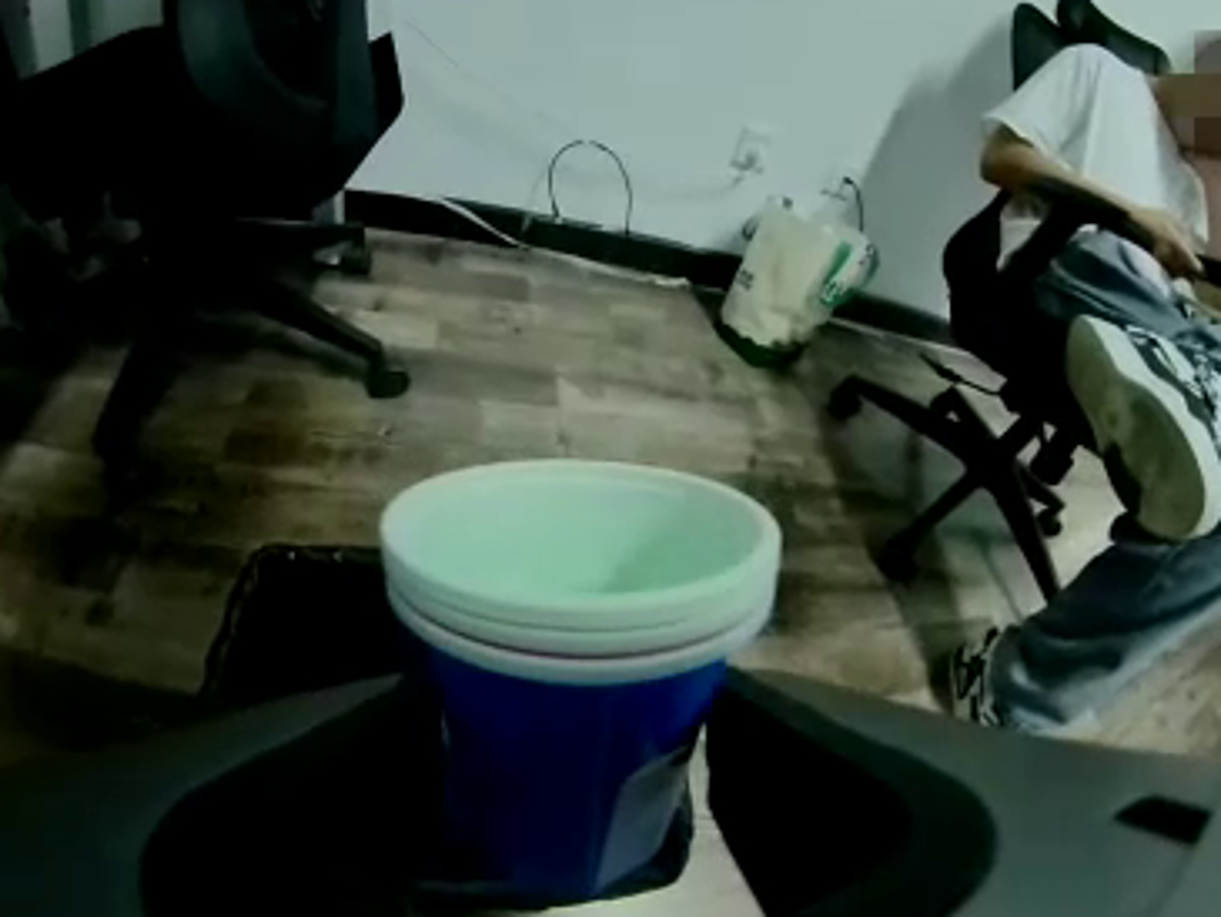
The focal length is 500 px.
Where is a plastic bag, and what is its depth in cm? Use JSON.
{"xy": [801, 282], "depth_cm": 93.9}
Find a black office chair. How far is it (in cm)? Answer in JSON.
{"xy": [262, 81], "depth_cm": 35.0}
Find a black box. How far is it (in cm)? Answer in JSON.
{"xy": [286, 617], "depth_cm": 27.2}
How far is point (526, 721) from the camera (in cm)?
6.7
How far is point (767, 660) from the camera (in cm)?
61.0
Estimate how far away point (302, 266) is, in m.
0.925
